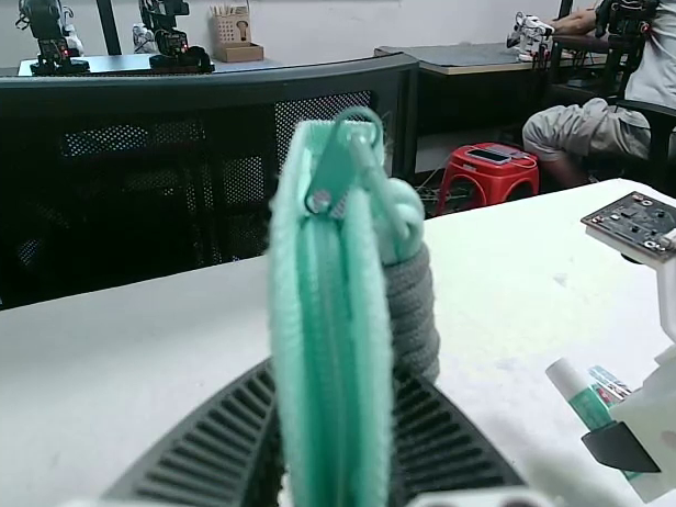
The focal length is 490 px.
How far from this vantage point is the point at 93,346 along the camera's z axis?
0.400 meters

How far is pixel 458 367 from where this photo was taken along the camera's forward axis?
1.303ft

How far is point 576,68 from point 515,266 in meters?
1.847

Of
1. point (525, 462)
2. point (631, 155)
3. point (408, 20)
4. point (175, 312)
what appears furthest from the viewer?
point (408, 20)

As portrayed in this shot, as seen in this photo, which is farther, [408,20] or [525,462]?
[408,20]

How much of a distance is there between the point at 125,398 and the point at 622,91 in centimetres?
200.6

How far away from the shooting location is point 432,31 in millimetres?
2512

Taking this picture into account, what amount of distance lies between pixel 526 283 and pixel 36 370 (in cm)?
44.4

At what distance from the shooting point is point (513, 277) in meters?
0.515

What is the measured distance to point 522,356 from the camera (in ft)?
1.337

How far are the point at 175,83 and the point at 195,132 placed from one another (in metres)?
0.076

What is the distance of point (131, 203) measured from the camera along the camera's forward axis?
0.529 metres

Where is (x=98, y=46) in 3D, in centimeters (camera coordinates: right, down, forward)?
(-90.9, -78.4, 189.5)

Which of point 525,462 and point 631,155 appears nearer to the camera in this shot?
point 525,462

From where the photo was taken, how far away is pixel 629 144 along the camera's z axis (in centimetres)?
160.3

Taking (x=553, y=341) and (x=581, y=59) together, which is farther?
(x=581, y=59)

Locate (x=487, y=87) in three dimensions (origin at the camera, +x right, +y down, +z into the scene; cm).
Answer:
(69.2, -76.7, 230.7)

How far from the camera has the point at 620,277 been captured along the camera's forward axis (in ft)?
1.670

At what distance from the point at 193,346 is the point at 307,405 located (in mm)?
318

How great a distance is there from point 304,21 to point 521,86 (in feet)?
3.451

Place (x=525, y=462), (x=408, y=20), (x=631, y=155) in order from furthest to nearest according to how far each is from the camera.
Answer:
(x=408, y=20) > (x=631, y=155) > (x=525, y=462)

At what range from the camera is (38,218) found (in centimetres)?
51.4

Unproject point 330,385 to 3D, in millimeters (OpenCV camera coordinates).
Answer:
(-1, 26, 98)
